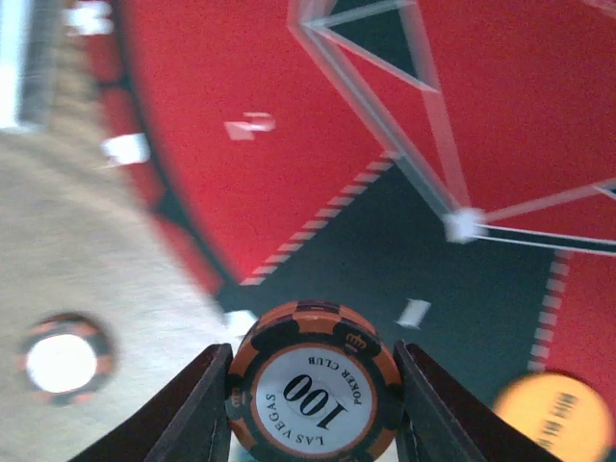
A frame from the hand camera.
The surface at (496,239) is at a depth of 16.5 cm.
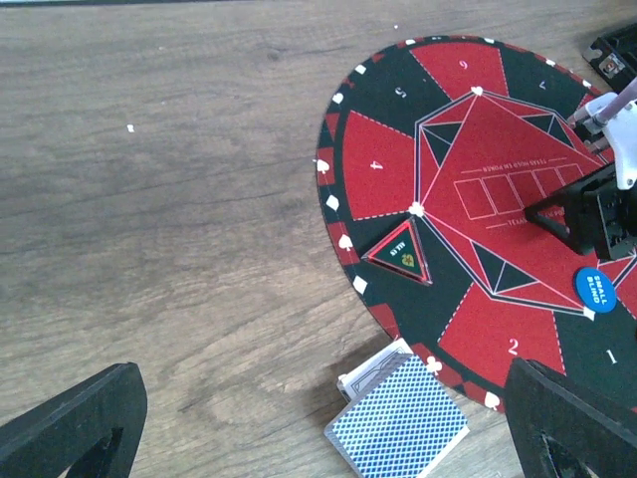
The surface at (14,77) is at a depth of 35.8 cm.
